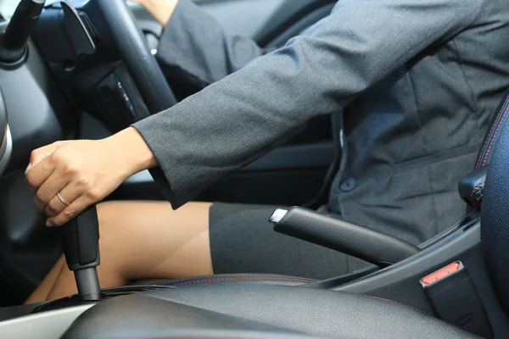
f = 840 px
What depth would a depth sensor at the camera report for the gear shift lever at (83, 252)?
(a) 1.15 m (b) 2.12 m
(a) 1.15 m
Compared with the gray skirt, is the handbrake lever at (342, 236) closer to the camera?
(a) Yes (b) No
(a) Yes
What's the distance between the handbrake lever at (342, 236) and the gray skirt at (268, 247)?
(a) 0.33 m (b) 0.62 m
(a) 0.33 m
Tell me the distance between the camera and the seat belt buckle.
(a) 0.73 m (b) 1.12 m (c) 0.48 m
(b) 1.12 m
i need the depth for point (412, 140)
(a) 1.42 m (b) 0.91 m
(a) 1.42 m
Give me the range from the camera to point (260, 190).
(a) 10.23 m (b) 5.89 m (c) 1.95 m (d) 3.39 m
(c) 1.95 m
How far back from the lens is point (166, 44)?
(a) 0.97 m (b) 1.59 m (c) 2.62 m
(b) 1.59 m
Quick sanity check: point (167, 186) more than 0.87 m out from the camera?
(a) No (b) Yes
(b) Yes
